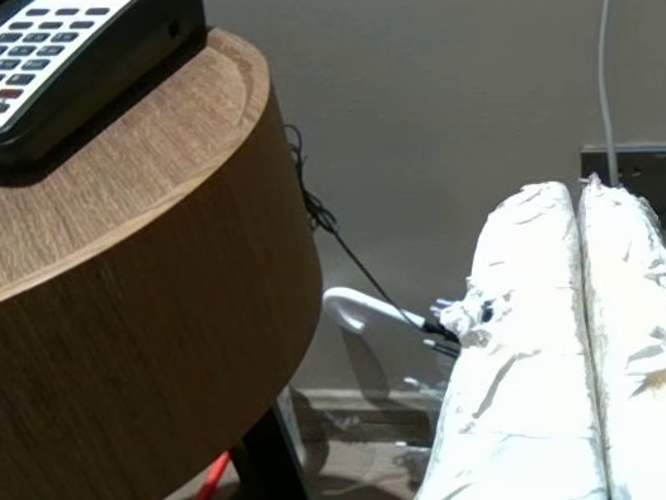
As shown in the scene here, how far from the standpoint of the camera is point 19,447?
41.6 cm

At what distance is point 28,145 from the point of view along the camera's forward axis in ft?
1.58

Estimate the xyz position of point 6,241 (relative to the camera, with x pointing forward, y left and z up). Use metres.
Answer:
(0.437, 0.154, 0.004)

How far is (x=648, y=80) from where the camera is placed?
0.69 metres

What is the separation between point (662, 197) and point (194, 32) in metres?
0.45

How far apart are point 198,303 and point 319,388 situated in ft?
2.02

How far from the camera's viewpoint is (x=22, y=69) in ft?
1.70

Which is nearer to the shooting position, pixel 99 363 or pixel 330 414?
pixel 99 363

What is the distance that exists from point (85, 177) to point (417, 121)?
377 millimetres

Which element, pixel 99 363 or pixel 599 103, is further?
pixel 599 103

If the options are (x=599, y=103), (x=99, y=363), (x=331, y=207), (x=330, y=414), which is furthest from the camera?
(x=330, y=414)

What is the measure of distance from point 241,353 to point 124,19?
227mm

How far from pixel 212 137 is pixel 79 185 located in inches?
2.92

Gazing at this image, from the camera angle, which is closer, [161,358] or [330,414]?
[161,358]

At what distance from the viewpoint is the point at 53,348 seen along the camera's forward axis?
1.320 ft

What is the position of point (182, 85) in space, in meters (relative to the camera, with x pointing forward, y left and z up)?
(0.558, 0.093, 0.105)

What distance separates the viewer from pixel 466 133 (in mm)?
772

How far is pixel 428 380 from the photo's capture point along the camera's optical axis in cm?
98.7

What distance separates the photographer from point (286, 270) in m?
0.51

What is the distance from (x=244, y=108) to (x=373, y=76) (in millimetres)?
279

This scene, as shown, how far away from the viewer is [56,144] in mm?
500

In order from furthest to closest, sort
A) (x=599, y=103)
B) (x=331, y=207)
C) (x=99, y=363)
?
(x=331, y=207)
(x=599, y=103)
(x=99, y=363)

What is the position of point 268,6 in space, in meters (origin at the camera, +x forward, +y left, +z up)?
(0.755, 0.053, 0.215)
